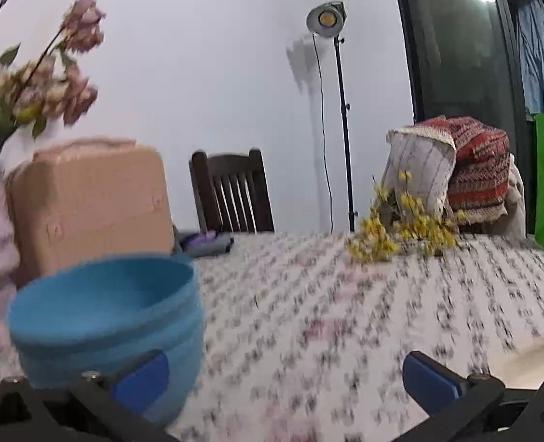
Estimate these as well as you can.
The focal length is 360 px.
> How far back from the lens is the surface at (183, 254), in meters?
0.723m
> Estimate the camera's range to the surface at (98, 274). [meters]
0.298m
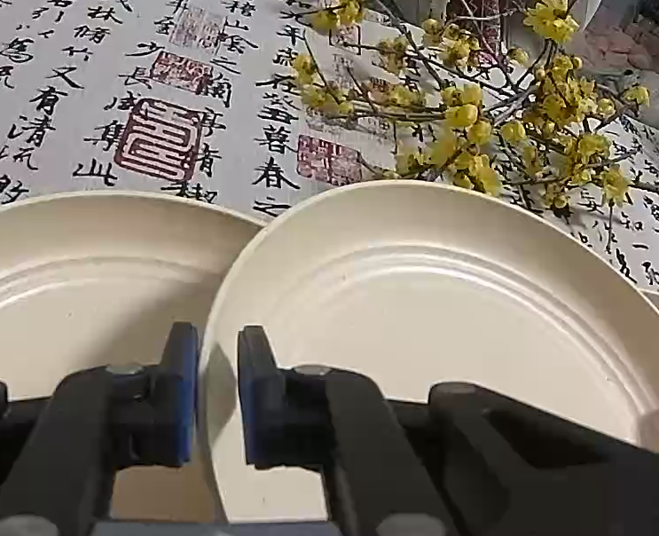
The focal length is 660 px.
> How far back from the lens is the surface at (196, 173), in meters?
0.293m
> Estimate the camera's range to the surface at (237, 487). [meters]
0.139m
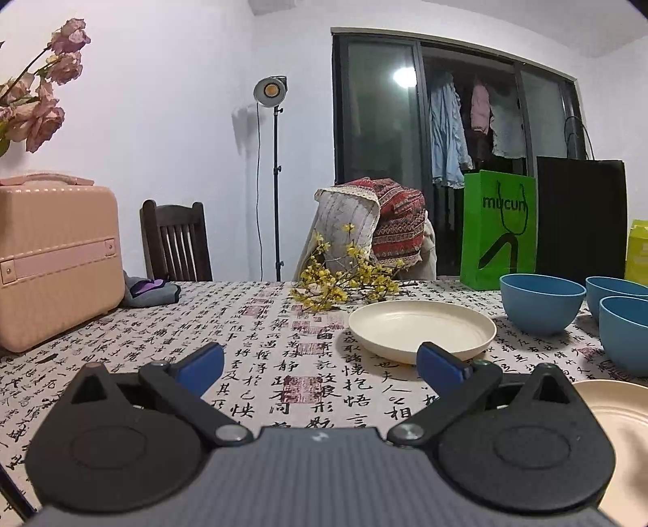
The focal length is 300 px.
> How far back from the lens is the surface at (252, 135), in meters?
1.858m
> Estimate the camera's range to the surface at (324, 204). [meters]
1.261m
